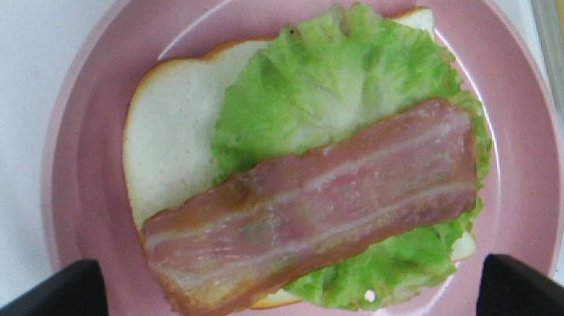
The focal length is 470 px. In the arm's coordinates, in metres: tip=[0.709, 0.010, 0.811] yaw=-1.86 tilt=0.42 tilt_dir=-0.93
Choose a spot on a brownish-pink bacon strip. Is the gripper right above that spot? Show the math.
Brownish-pink bacon strip: pixel (285, 218)
Spot straight below the gripper: (255, 252)
Offset right in the picture ≈ 0.010 m
Offset up in the picture ≈ 0.011 m
Picture right, in the arm's axes = (cos(yaw), sin(yaw)) = (cos(-1.86), sin(-1.86)) = (-0.285, -0.958)
Picture up, in the arm's axes = (-sin(yaw), cos(yaw)) = (0.958, -0.285)
Move = offset right × picture right + offset up × picture up = 0.010 × (-0.285, -0.958) + 0.011 × (0.958, -0.285) = (0.008, -0.013) m
Target = tip + move = (0.709, 0.010) + (0.008, -0.013) = (0.717, -0.003) m
Length of the move = √(0.008² + (-0.013)²) = 0.015 m
Lined up (within 0.02 m)? 0.015 < 0.02, so yes
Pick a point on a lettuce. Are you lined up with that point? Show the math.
Lettuce: pixel (348, 68)
Spot straight below the gripper: (255, 252)
Offset right in the picture ≈ 0.037 m
Offset up in the picture ≈ 0.068 m
Picture right, in the arm's axes = (cos(yaw), sin(yaw)) = (cos(-1.86), sin(-1.86)) = (-0.285, -0.958)
Picture up, in the arm's axes = (-sin(yaw), cos(yaw)) = (0.958, -0.285)
Move = offset right × picture right + offset up × picture up = 0.037 × (-0.285, -0.958) + 0.068 × (0.958, -0.285) = (0.055, -0.055) m
Target = tip + move = (0.709, 0.010) + (0.055, -0.055) = (0.764, -0.045) m
Length of the move = √(0.055² + (-0.055)²) = 0.078 m
Lined up (within 0.02 m)? 0.078 ≥ 0.02, so no
